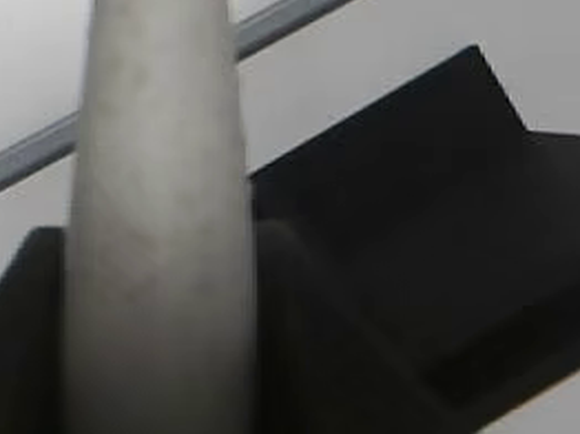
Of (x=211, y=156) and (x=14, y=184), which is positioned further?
(x=14, y=184)

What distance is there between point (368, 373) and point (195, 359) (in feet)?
0.045

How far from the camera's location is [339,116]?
1.077 feet

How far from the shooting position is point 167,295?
90 mm

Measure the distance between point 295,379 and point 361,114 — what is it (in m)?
0.242

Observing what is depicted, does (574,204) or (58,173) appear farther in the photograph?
(58,173)

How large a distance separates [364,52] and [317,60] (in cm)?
1.4

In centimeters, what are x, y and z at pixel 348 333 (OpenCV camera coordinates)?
(0.5, 1.0, 9.6)

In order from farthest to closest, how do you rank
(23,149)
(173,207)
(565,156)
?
(23,149) → (565,156) → (173,207)

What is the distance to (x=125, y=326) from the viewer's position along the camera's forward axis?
3.50 inches

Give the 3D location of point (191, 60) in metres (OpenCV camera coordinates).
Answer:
(-0.009, -0.014, 0.099)

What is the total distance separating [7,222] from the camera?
0.319 m

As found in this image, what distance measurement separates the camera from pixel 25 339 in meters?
0.092

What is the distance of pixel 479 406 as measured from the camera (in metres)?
0.210

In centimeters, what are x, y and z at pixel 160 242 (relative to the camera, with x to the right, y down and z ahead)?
(-1.1, 0.2, 9.1)

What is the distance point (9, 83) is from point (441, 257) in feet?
0.447

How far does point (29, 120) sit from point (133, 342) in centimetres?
23.5

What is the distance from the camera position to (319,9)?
32.0 centimetres

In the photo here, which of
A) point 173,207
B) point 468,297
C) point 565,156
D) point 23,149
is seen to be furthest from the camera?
point 23,149

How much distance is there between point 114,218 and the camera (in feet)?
0.301

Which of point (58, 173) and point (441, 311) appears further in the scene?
point (58, 173)

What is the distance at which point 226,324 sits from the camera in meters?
0.092
